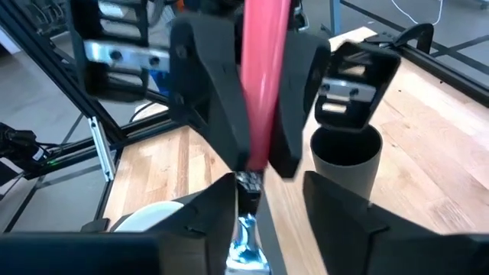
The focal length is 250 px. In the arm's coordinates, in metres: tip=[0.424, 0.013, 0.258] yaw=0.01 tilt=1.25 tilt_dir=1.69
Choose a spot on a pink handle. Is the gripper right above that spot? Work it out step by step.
Pink handle: pixel (257, 141)
Where the gripper would land: (269, 181)
Error right in the image ≈ 0.001 m
Error up in the image ≈ 0.000 m
Image right, in the arm's axes = (cos(yaw), sin(yaw)) = (cos(0.01), sin(0.01)) = (1.000, 0.010)
Image up, in the arm's axes = (-sin(yaw), cos(yaw)) = (-0.010, 1.000)
Move = error right × image right + error up × image up = 0.001 × (1.000, 0.010) + 0.000 × (-0.010, 1.000) = (0.001, 0.000) m
New position = tip + move = (0.424, 0.013) + (0.001, 0.000) = (0.425, 0.013) m
Distance to move = √(0.001² + 0.000²) = 0.001 m
Lined up (within 0.02 m)? 0.001 < 0.02, so yes
